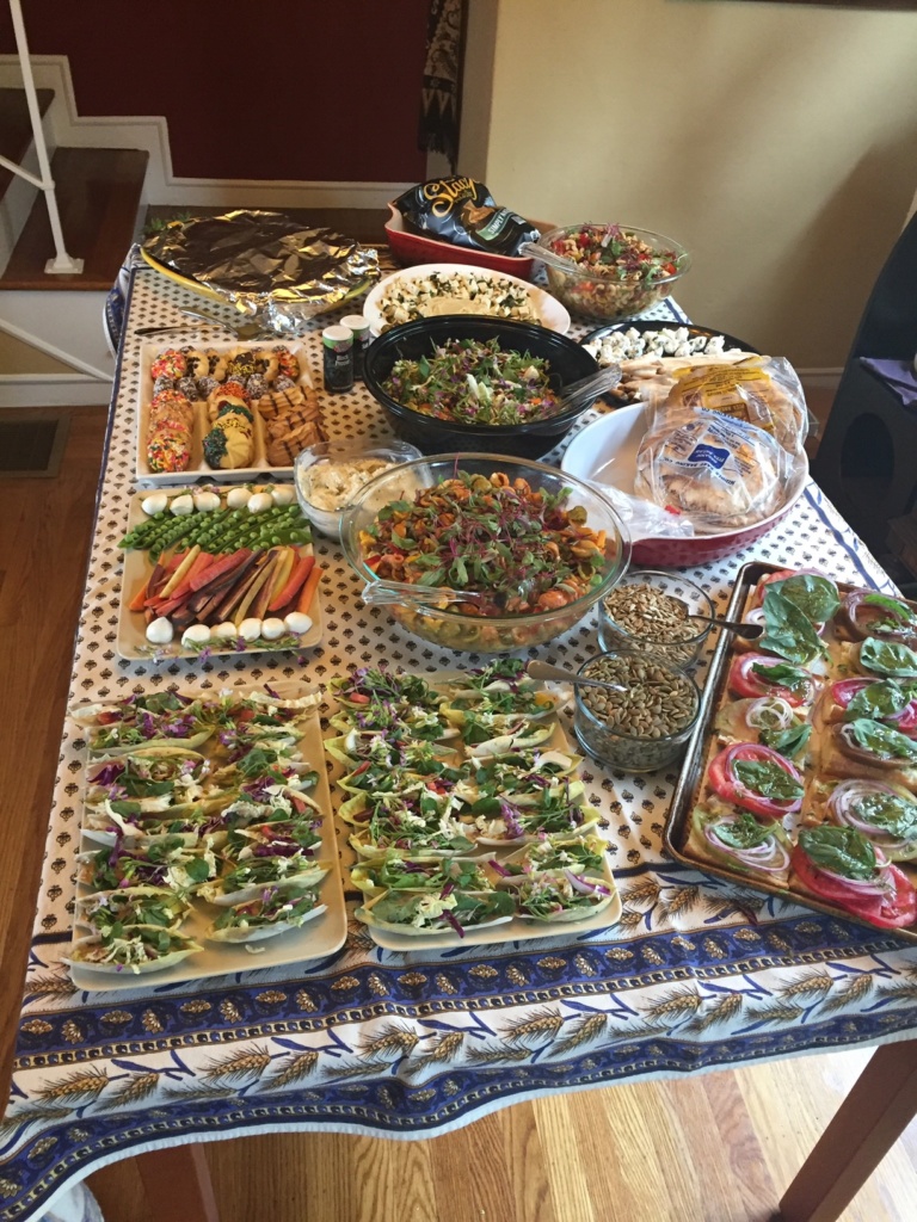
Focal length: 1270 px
**Question:** Find the true width of the white rectangular platter near [204, 913].
**Answer:** about 27 centimeters

**Question:** How much does the glass serving bowl near [466, 615] measure along its longest side?
**Answer:** about 33 centimeters

**Question:** Length of the foil-covered tray near [263, 265] (longest side)?
**Answer:** about 41 centimeters

**Question:** What's the distance from my viewpoint to the white ceramic platter with dip near [461, 300]?
**Answer:** about 206 centimeters

